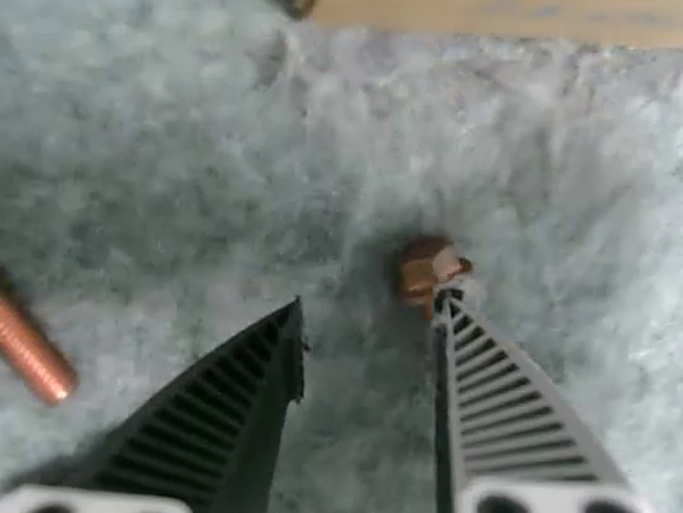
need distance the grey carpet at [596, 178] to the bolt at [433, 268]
5.3 cm
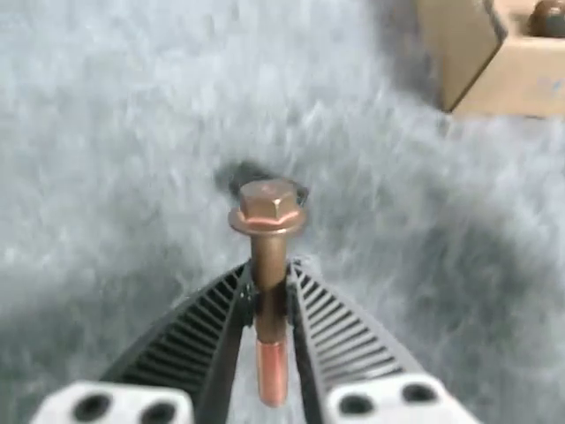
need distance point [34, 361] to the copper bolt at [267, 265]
10.8 cm
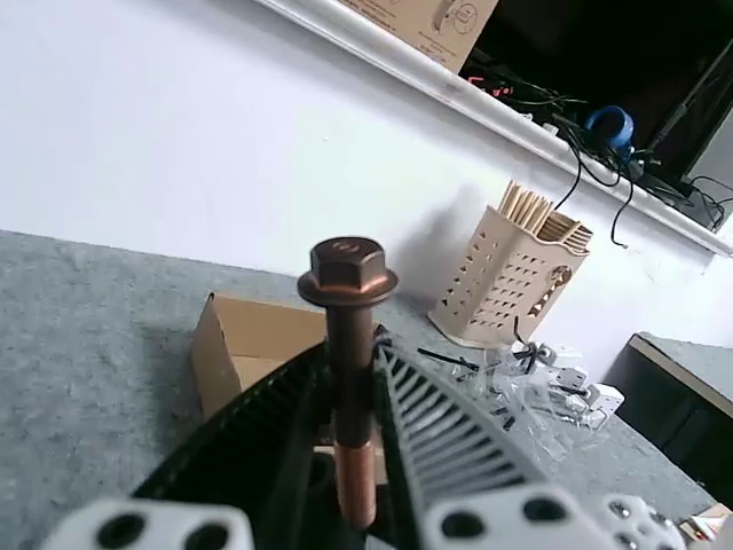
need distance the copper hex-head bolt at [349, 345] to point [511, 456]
4.1 cm
